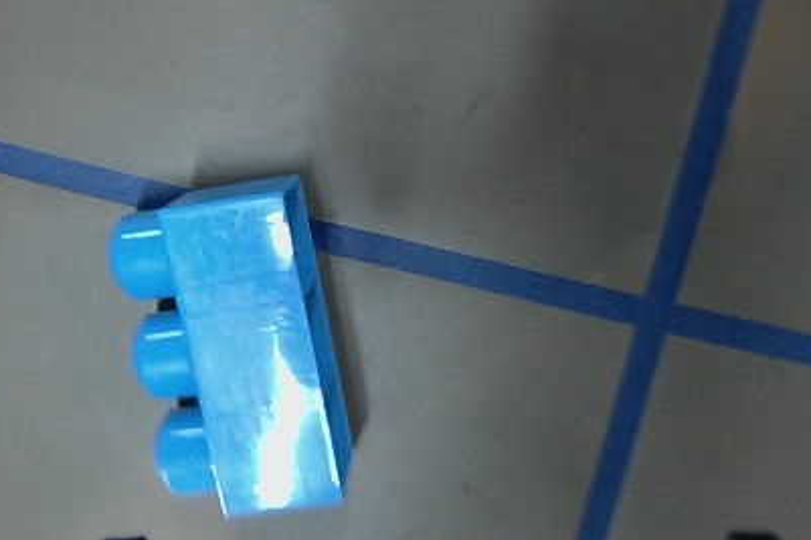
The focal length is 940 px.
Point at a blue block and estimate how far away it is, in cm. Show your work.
Position in the image: (245, 346)
Edge pixels: (200, 193), (263, 510)
Size in pixels = √((263 − 200)² + (510 − 193)²) = 323 px
Real size ≈ 9.4 cm
Distance from the camera = focal length × real size / size in pixels = 940 × 9.4 / 323 = 27.4 cm
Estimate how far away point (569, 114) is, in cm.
28.0
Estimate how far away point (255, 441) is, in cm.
26.8
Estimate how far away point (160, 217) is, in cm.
25.8
